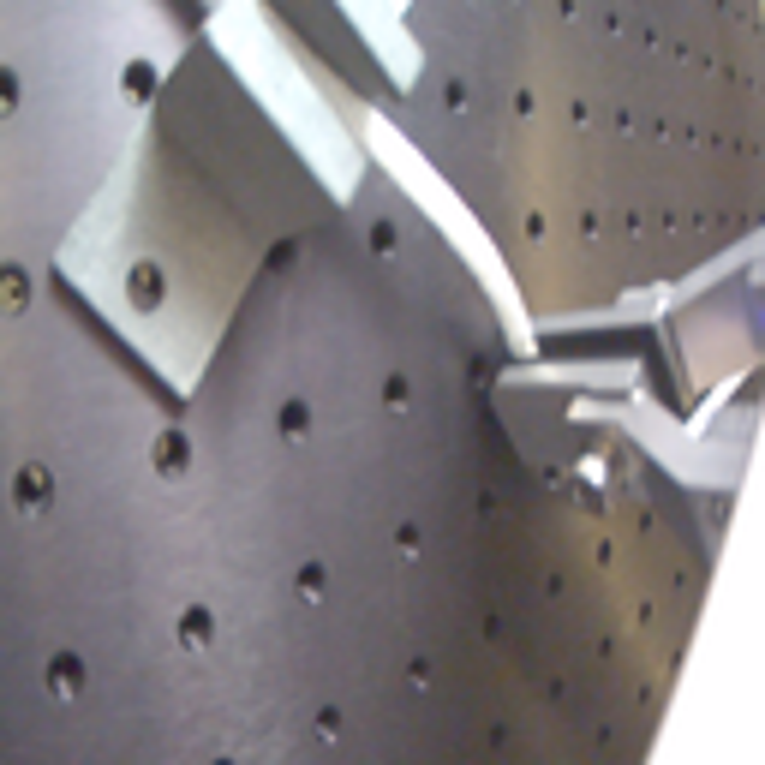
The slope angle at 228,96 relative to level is 86°.
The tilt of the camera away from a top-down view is 36°.
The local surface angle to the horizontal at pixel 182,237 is 1°.
